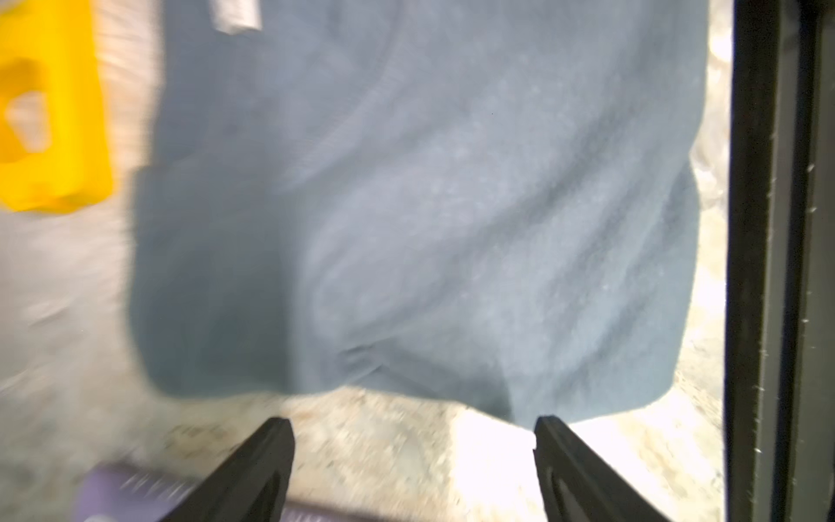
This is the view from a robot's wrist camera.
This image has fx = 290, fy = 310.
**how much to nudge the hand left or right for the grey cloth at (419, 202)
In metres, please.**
Right 0.002 meters

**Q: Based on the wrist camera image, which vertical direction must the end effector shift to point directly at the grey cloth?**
Up

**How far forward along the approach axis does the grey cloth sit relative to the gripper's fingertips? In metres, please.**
Around 0.061 meters

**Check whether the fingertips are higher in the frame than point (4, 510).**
Yes

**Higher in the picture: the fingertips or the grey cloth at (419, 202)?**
The grey cloth at (419, 202)

